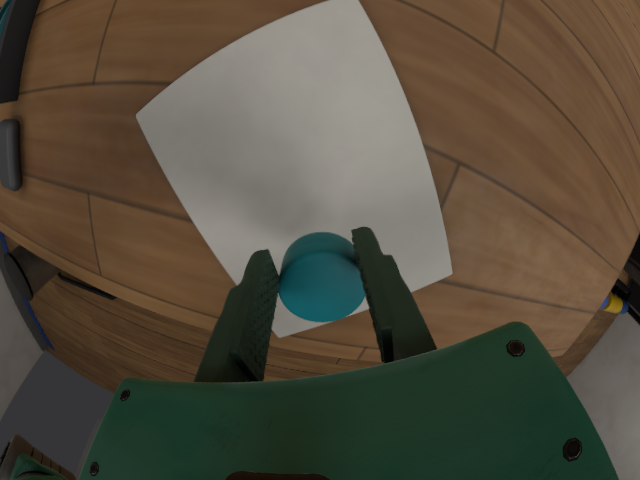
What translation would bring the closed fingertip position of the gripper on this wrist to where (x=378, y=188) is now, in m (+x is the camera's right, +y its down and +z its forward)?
(0.051, -0.046, 0.051)

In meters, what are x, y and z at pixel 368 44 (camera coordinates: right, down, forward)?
(0.036, -0.146, 0.144)

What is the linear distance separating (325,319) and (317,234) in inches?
2.07

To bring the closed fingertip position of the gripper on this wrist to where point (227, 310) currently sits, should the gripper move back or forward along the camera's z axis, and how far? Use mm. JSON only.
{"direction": "back", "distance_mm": 55}

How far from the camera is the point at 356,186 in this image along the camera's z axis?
0.196 metres

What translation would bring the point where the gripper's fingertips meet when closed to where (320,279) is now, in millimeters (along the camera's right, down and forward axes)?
(4, 17, -10)

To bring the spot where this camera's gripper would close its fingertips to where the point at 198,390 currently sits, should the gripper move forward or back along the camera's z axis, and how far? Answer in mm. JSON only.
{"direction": "back", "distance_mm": 101}

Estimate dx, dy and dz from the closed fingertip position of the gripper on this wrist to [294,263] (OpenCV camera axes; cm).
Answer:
(-1.0, 0.8, -1.5)

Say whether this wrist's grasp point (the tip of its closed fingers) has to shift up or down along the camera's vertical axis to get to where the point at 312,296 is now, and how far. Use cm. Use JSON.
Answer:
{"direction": "down", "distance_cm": 2.8}

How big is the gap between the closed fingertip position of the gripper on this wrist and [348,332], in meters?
0.176

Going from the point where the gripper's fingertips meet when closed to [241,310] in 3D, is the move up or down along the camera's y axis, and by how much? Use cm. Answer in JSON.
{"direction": "down", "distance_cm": 2.3}

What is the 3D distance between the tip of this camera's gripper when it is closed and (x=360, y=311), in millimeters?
140

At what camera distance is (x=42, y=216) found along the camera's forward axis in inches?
7.91

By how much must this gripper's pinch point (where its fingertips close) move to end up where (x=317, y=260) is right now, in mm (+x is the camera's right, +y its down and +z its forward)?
(2, 7, -16)

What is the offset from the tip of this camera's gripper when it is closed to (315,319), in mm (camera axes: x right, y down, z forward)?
(1, 45, 3)

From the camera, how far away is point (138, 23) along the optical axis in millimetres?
123

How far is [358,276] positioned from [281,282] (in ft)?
0.140

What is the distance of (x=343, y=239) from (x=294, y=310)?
5.2cm

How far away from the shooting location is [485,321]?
28.9 centimetres

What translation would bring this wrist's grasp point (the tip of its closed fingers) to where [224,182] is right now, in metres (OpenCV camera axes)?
(-0.075, -0.051, 0.046)
